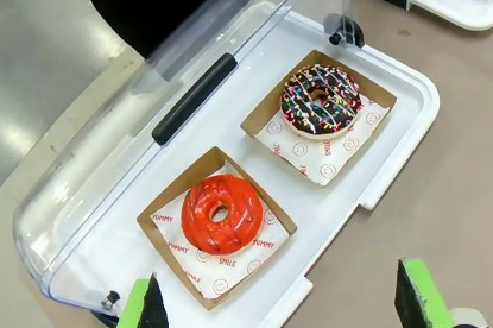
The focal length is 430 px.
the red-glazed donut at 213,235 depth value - 17.7 inches
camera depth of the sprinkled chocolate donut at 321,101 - 19.6 inches
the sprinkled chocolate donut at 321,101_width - 3.5 inches
